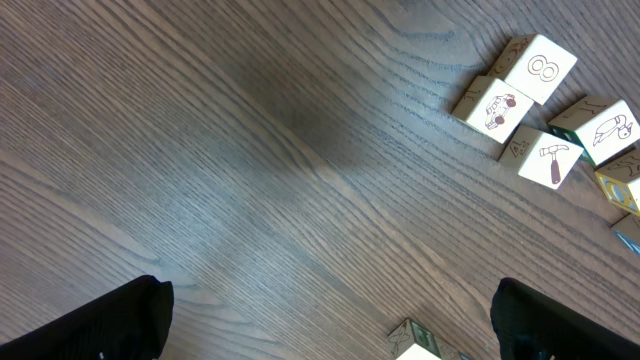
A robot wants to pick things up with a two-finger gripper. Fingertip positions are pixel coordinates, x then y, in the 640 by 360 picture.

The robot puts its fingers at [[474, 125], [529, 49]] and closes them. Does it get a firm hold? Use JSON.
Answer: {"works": false, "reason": "too_narrow"}

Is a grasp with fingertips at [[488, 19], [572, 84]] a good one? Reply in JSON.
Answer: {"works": true}

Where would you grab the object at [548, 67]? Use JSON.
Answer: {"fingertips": [[467, 65], [532, 111]]}

